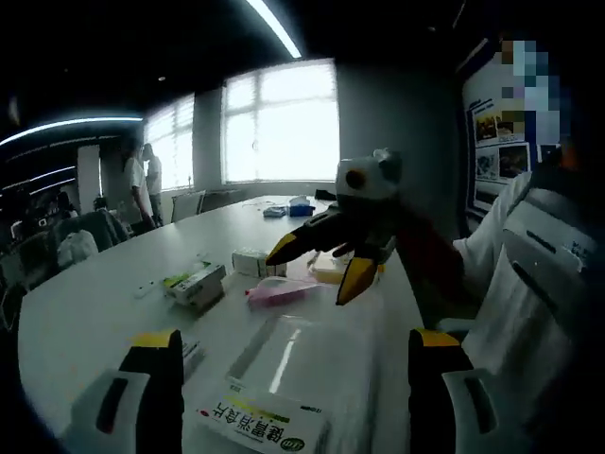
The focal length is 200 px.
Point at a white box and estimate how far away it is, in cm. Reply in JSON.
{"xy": [249, 260], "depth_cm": 45.0}
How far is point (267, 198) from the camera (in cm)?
198.5
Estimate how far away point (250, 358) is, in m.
0.24
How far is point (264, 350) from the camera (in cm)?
25.4
